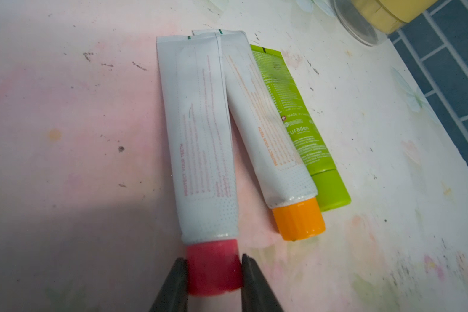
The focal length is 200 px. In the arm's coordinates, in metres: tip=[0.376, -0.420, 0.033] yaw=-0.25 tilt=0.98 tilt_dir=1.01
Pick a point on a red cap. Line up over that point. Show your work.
Red cap: at (211, 268)
Where the gripper would land: (215, 255)
Gap right in the picture ≈ -0.006 m
Gap up in the picture ≈ -0.004 m
Picture right, in the arm's axes = (cos(yaw), sin(yaw)) = (cos(-0.25), sin(-0.25)) = (0.969, -0.247)
Picture up, in the arm's axes = (-sin(yaw), cos(yaw)) = (0.247, 0.969)
Move = gap right × picture right + gap up × picture up = -0.006 × (0.969, -0.247) + (-0.004) × (0.247, 0.969) = (-0.007, -0.002) m
Target = tip + move = (0.376, -0.420) + (-0.007, -0.002) = (0.369, -0.422) m
Length of the move = √((-0.007)² + (-0.002)²) = 0.007 m
Lined up before the move (within 0.02 m)? 0.007 < 0.02, so yes
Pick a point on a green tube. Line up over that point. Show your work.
Green tube: at (299, 130)
Where the gripper would land: (215, 255)
Gap right in the picture ≈ 0.069 m
Gap up in the picture ≈ 0.077 m
Picture right, in the arm's axes = (cos(yaw), sin(yaw)) = (cos(-0.25), sin(-0.25)) = (0.969, -0.247)
Picture up, in the arm's axes = (-sin(yaw), cos(yaw)) = (0.247, 0.969)
Move = gap right × picture right + gap up × picture up = 0.069 × (0.969, -0.247) + 0.077 × (0.247, 0.969) = (0.086, 0.058) m
Target = tip + move = (0.376, -0.420) + (0.086, 0.058) = (0.462, -0.362) m
Length of the move = √(0.086² + 0.058²) = 0.104 m
Lined up before the move (within 0.02 m)? 0.104 ≥ 0.02, so no
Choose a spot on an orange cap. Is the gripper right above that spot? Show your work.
Orange cap: at (299, 220)
Where the gripper would land: (215, 255)
Gap right in the picture ≈ 0.051 m
Gap up in the picture ≈ 0.016 m
Picture right, in the arm's axes = (cos(yaw), sin(yaw)) = (cos(-0.25), sin(-0.25)) = (0.969, -0.247)
Picture up, in the arm's axes = (-sin(yaw), cos(yaw)) = (0.247, 0.969)
Move = gap right × picture right + gap up × picture up = 0.051 × (0.969, -0.247) + 0.016 × (0.247, 0.969) = (0.053, 0.003) m
Target = tip + move = (0.376, -0.420) + (0.053, 0.003) = (0.429, -0.417) m
Length of the move = √(0.053² + 0.003²) = 0.053 m
Lined up (within 0.02 m)? 0.053 ≥ 0.02, so no
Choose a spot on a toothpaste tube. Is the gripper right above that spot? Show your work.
Toothpaste tube: at (200, 142)
Where the gripper would land: (215, 255)
Gap right in the picture ≈ -0.010 m
Gap up in the picture ≈ 0.053 m
Picture right, in the arm's axes = (cos(yaw), sin(yaw)) = (cos(-0.25), sin(-0.25)) = (0.969, -0.247)
Picture up, in the arm's axes = (-sin(yaw), cos(yaw)) = (0.247, 0.969)
Move = gap right × picture right + gap up × picture up = -0.010 × (0.969, -0.247) + 0.053 × (0.247, 0.969) = (0.003, 0.054) m
Target = tip + move = (0.376, -0.420) + (0.003, 0.054) = (0.379, -0.366) m
Length of the move = √(0.003² + 0.054²) = 0.054 m
Lined up (within 0.02 m)? 0.054 ≥ 0.02, so no
